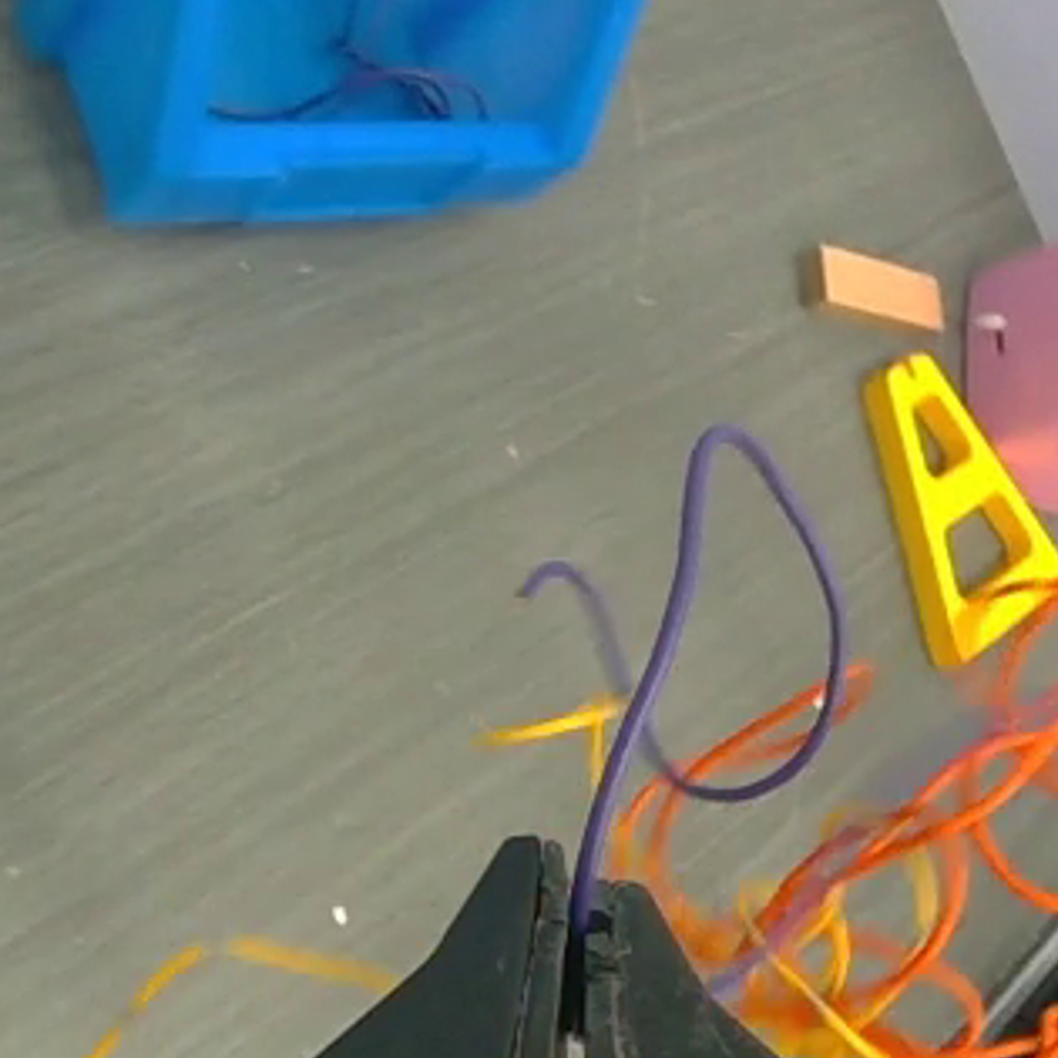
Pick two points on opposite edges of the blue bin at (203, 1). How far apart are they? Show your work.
Real size ~ 16.6 cm
Edges: (55, 60), (619, 60)
Size in pixels = 619 - 55 = 564 px
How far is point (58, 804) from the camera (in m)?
0.394
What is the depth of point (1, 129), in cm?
41.3
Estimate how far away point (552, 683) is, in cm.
50.2
